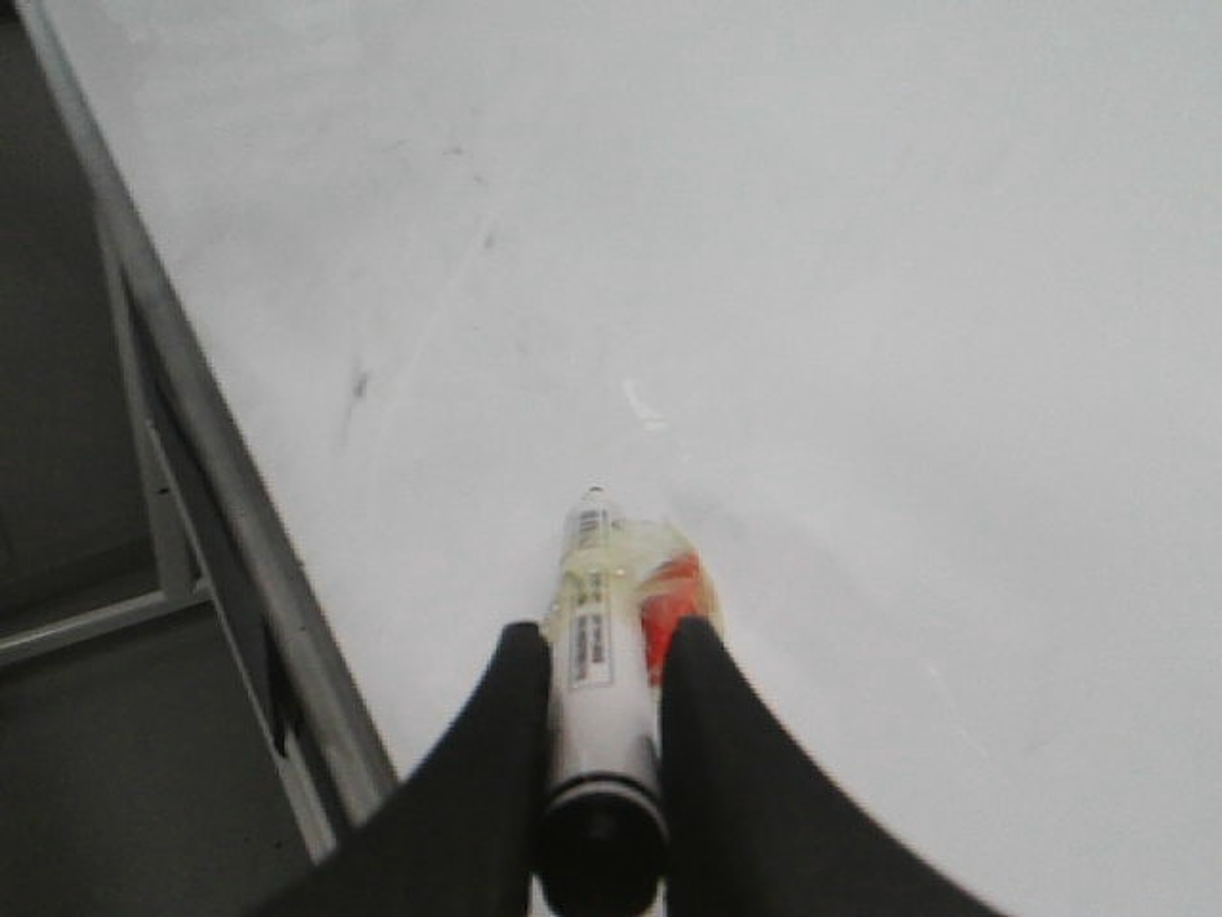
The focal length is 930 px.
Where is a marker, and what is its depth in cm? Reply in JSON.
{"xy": [604, 830], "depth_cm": 8.2}
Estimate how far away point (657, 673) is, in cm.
11.4
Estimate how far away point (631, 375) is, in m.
0.302
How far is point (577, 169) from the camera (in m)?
0.345
